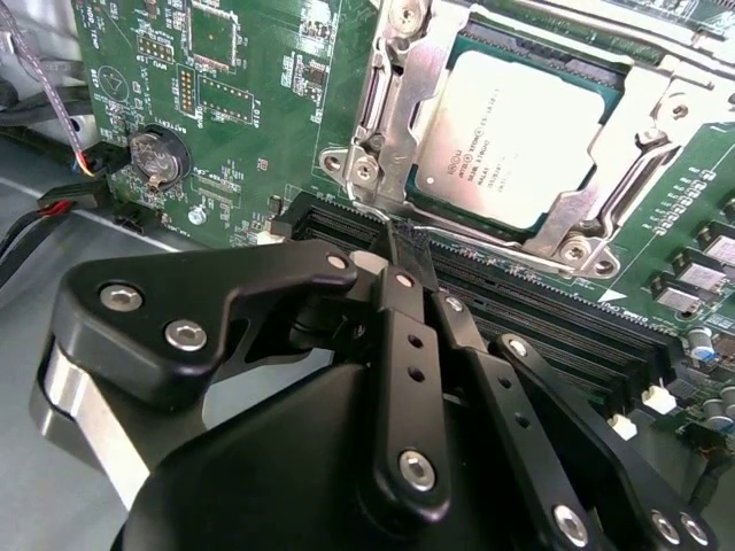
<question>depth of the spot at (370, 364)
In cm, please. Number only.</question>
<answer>9.5</answer>
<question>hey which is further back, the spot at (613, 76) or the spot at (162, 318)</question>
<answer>spot at (613, 76)</answer>
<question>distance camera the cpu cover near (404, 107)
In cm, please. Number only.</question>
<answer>12.6</answer>
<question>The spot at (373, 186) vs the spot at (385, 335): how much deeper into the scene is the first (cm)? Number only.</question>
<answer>5.2</answer>
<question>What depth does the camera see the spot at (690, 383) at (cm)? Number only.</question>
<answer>14.3</answer>
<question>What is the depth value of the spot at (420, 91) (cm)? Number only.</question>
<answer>12.1</answer>
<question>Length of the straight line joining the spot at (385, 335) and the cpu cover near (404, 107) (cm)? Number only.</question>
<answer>6.7</answer>
